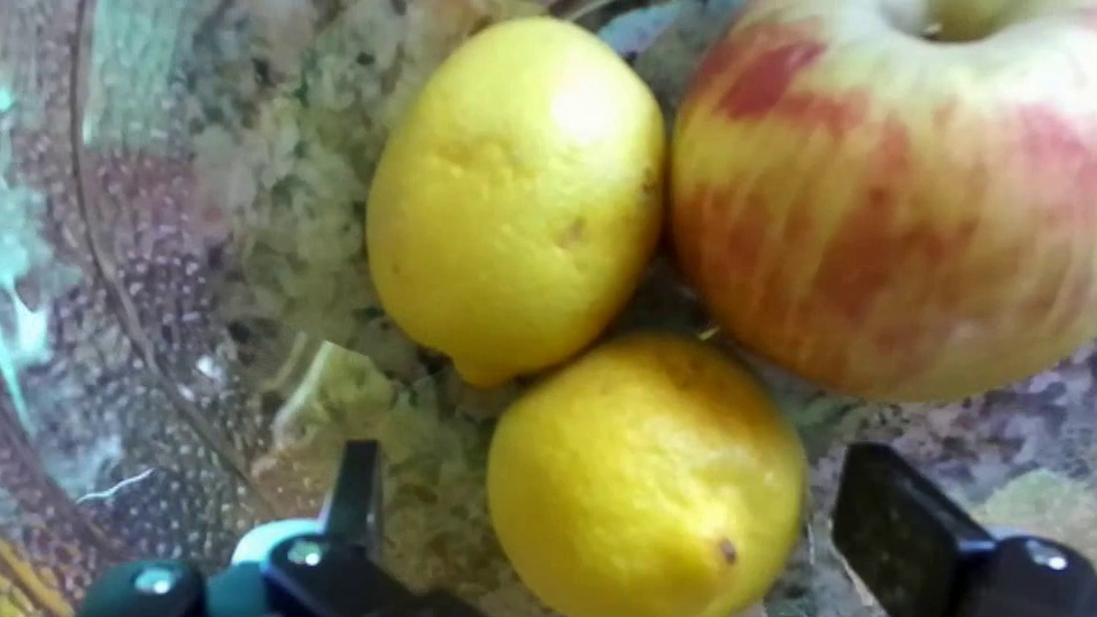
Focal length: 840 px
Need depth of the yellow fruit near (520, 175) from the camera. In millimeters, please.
144 millimeters
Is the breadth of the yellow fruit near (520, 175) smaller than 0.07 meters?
yes
